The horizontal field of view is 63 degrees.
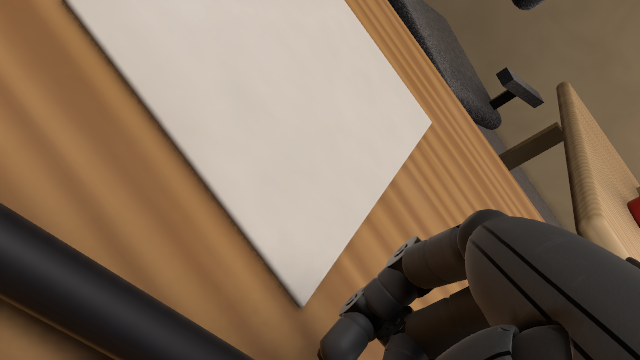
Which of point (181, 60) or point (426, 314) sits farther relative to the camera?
point (181, 60)

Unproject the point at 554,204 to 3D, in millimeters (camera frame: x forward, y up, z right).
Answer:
(4309, -203, 1939)

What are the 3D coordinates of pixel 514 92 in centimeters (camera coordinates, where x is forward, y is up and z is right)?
(173.5, 29.1, 64.8)

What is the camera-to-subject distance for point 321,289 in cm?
19.7

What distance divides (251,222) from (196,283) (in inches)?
1.34

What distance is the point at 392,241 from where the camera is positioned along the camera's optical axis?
0.846 ft

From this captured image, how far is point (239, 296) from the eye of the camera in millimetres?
164

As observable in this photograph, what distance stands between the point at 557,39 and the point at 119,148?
4.268m

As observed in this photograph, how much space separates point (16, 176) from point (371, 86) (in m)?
0.242

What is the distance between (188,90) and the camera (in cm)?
19.3

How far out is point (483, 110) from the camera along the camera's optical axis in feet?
5.817

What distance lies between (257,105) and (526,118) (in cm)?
429.3

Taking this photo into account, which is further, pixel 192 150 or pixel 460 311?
pixel 192 150

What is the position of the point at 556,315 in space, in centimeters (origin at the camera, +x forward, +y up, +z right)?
(7.7, -2.0, 3.5)

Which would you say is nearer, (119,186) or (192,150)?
(119,186)

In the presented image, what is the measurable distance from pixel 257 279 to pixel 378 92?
0.199 meters

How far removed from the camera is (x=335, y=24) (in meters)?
0.346

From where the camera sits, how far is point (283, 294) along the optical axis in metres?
0.180

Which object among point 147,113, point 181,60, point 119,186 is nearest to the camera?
point 119,186

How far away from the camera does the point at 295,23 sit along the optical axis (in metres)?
0.297

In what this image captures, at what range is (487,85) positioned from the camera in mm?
4170

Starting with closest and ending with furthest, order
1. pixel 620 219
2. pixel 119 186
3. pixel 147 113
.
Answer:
pixel 119 186
pixel 147 113
pixel 620 219

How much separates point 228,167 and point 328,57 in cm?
14.4
